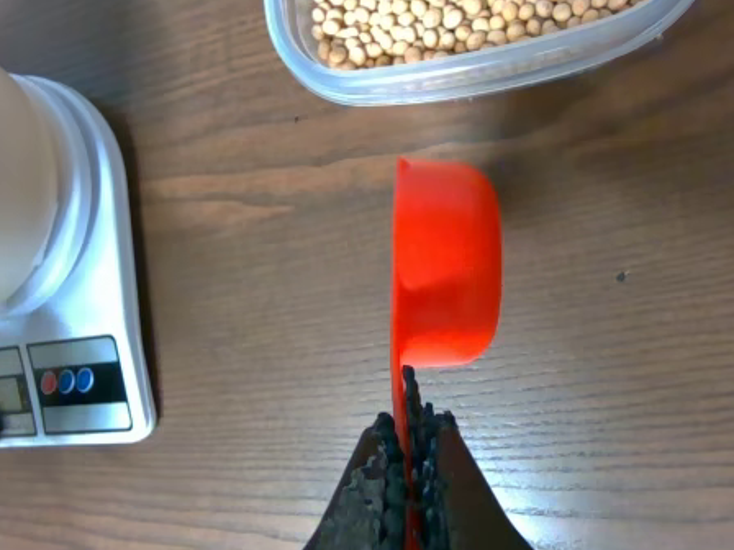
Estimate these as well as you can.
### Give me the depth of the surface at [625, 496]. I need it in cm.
I'd estimate 22.7 cm.

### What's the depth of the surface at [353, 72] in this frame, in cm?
I'd say 19.6 cm.

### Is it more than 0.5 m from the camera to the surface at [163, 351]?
No.

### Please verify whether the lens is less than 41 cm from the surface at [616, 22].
Yes.

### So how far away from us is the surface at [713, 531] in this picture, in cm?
21.5 cm.

